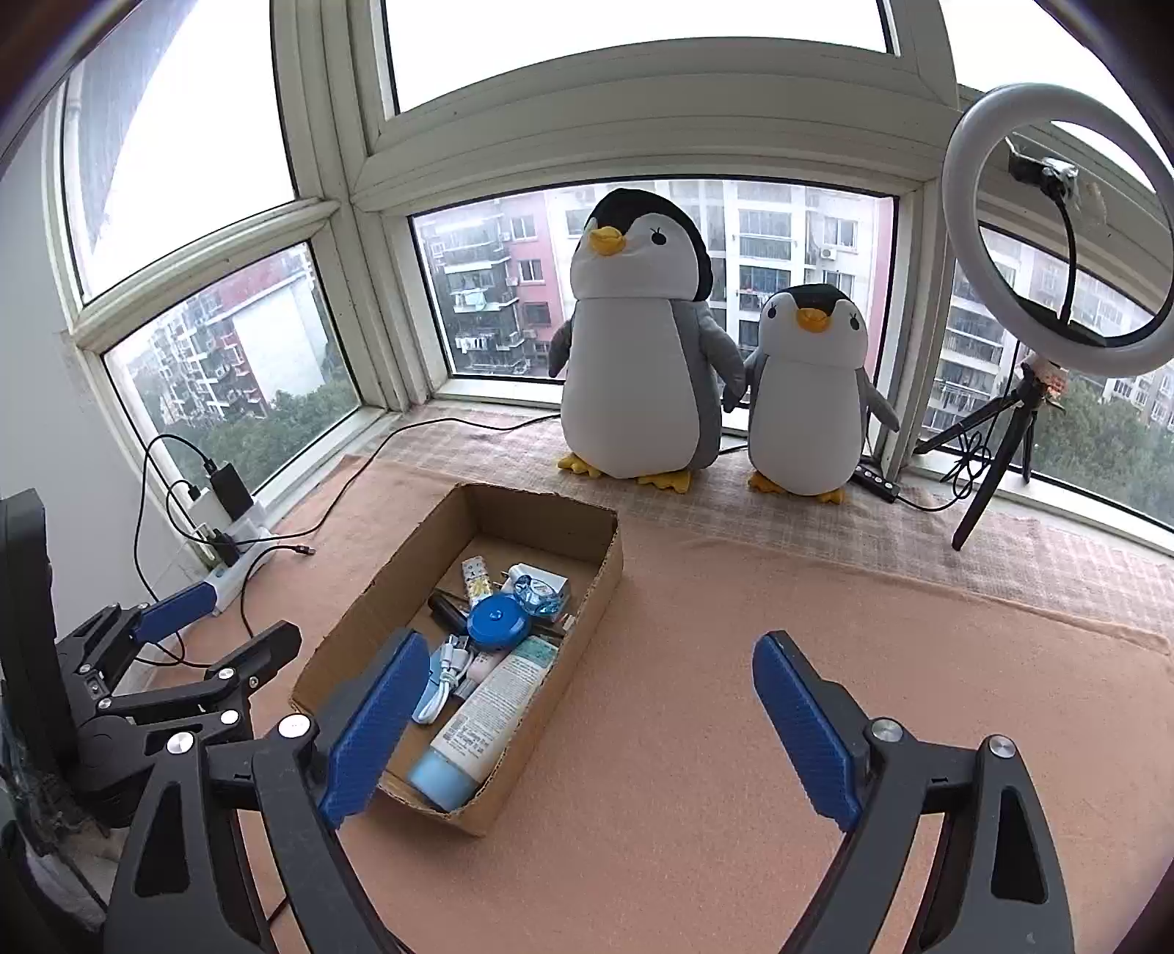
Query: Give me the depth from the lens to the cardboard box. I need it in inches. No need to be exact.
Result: 16 in
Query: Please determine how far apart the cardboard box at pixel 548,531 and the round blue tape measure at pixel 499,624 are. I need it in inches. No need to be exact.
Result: 4 in
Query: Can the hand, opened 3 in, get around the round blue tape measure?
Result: yes
